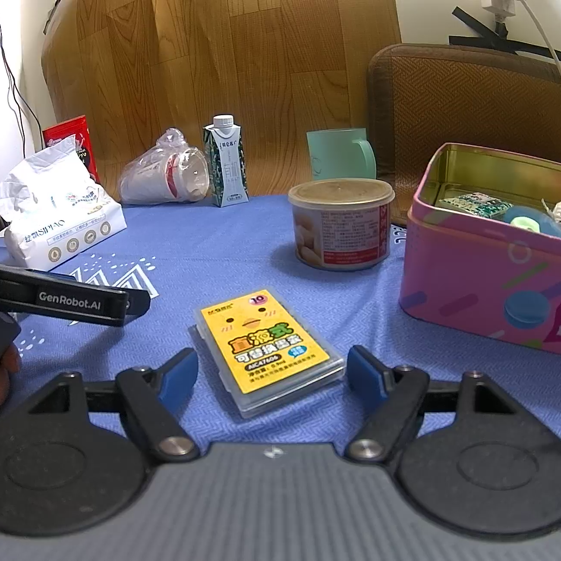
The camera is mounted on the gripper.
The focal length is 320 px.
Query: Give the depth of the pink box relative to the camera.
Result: 5.2 in
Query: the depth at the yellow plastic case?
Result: 5.7 in
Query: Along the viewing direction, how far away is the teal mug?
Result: 14.2 in
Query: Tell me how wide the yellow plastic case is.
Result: 2.0 in
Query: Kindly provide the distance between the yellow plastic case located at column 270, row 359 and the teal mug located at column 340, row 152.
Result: 11.7 in
